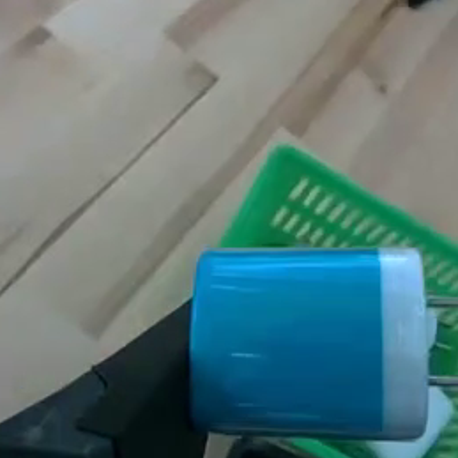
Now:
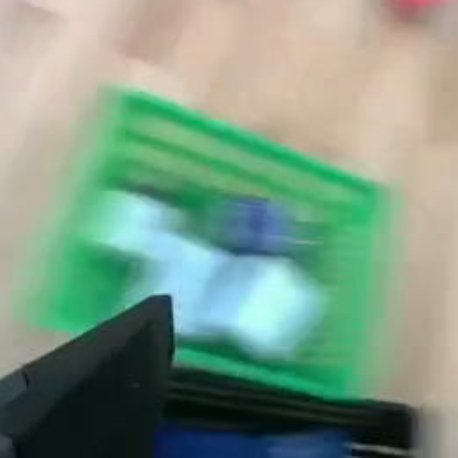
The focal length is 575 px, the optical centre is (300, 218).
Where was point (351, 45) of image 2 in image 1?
out of view
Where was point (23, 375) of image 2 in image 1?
on the gripper
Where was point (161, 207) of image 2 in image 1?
hidden
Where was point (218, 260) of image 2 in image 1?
hidden
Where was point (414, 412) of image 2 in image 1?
out of view
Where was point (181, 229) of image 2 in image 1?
hidden
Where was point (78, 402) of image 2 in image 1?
on the gripper
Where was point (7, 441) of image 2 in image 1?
on the gripper
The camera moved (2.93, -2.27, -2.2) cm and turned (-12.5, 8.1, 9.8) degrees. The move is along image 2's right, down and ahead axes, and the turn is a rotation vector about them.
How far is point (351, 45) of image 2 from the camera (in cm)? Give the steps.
Match in image 1: out of view, so can't triangulate
Estimated depth ≈ 40.2 cm
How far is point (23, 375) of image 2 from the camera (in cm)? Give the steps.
Match in image 1: it moves with the camera, so can't triangulate
Estimated depth ≈ 7.2 cm
